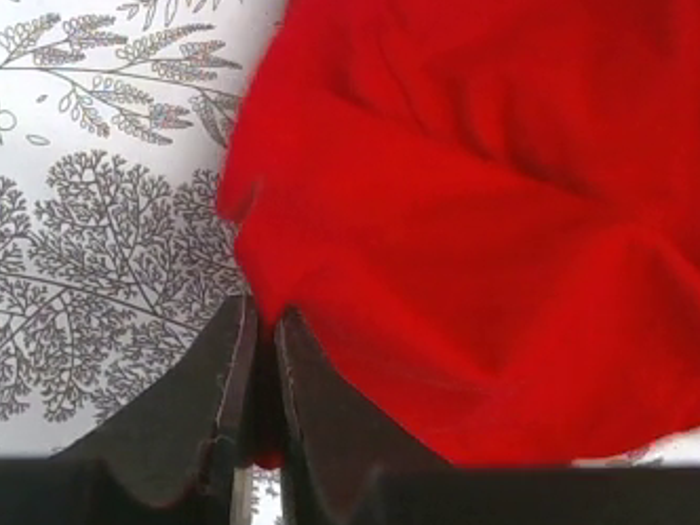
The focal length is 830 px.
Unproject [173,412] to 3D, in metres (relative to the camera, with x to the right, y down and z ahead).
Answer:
(-0.020, 0.017, 0.093)

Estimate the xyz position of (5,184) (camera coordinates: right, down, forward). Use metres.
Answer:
(-0.099, -0.022, 0.228)

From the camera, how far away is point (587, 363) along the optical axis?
9.98 inches

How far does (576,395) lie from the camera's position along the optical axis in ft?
0.83

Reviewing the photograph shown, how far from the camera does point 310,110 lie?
23.9 cm

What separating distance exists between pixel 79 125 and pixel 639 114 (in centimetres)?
16.7

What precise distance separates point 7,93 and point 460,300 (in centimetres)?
14.4

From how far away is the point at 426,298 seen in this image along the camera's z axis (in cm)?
24.5

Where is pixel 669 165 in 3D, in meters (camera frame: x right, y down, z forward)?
(0.096, -0.030, 0.260)

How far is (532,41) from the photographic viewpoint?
0.25 meters

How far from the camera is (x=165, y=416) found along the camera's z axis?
0.301ft

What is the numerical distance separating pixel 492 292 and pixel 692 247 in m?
0.07

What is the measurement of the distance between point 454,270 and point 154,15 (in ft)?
0.37

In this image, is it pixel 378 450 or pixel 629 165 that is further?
pixel 629 165

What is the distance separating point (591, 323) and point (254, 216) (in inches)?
4.11

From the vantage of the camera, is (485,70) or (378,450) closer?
(378,450)

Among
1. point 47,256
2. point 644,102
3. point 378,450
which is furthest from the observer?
point 644,102

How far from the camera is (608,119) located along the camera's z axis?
10.05 inches

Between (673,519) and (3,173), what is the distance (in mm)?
226

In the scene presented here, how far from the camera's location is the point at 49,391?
0.23 m

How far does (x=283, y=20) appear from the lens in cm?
23.3

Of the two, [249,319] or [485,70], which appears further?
[485,70]

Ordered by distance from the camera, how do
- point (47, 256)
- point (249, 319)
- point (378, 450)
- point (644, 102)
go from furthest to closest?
1. point (644, 102)
2. point (47, 256)
3. point (249, 319)
4. point (378, 450)
